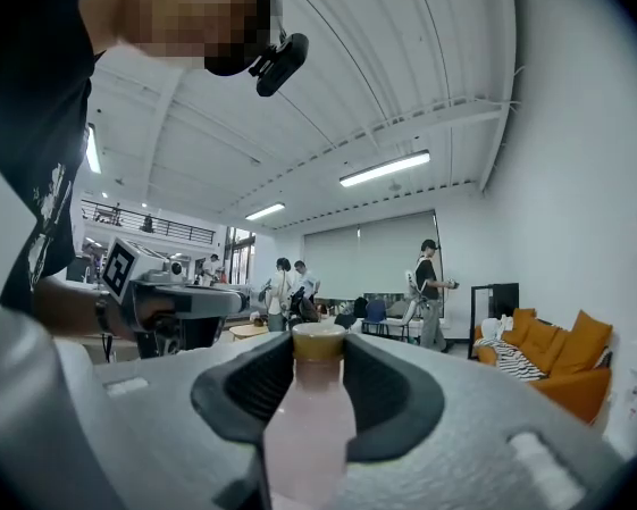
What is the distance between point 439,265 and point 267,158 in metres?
3.906

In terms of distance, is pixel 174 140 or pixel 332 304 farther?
pixel 332 304

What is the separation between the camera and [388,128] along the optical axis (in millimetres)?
1753

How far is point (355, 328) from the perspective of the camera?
372.9 cm

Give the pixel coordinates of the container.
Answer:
(311, 427)

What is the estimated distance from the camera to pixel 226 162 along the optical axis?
242.5 centimetres

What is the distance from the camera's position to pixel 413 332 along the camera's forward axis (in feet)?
10.333

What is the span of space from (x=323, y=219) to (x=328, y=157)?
264.9cm

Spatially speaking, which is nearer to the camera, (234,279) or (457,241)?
(457,241)

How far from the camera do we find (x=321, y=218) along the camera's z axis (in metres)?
4.948

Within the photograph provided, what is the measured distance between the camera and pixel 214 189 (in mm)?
3181

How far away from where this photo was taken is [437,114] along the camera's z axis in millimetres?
1376

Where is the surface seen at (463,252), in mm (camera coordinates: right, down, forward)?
(2902, -26, 2822)

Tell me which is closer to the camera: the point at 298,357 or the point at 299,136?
the point at 298,357

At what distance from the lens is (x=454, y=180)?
2.714m

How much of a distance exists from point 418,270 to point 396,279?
133.7cm

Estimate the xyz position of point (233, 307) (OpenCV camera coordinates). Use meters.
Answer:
(-0.094, 0.058, 0.172)

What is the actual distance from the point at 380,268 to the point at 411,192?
6.294 ft
